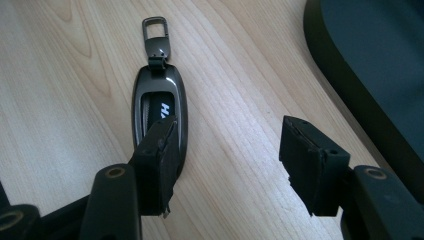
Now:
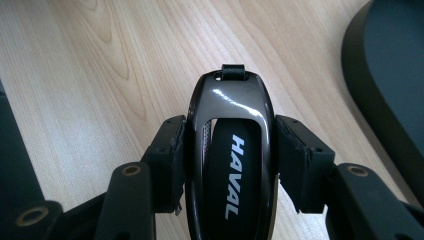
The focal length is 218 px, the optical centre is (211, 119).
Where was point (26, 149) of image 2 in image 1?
out of view
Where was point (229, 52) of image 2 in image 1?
[193, 26]
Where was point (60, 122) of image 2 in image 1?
[18, 104]
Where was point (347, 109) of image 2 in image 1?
[312, 75]
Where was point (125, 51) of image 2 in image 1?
[87, 29]
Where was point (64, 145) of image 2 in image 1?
[23, 127]
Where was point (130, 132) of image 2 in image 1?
[94, 110]
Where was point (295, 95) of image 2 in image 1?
[261, 64]
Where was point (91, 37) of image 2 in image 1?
[50, 17]
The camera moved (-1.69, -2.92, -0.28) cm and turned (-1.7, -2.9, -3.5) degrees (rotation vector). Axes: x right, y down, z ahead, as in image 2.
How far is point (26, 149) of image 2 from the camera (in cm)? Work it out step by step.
In image 1: out of view, so can't triangulate
Estimated depth: about 18.0 cm
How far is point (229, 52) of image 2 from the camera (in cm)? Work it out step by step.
In image 1: (193, 26)
Lens distortion: small
Corrected for the turn = (193, 26) rotated by (1.7, 2.9, 3.5) degrees = (210, 18)
Shift in y = 18 - 52 = -34 px
Pixels from centre = 18 - 119 = -101 px
Depth = (focal length * move down - pixels from centre * move ahead) / shift = (218 * (-2.92) - (-101) * (-0.28)) / (-34) = (-636.56 - 28.28) / (-34) = -664.84 / (-34) = 19.6 cm
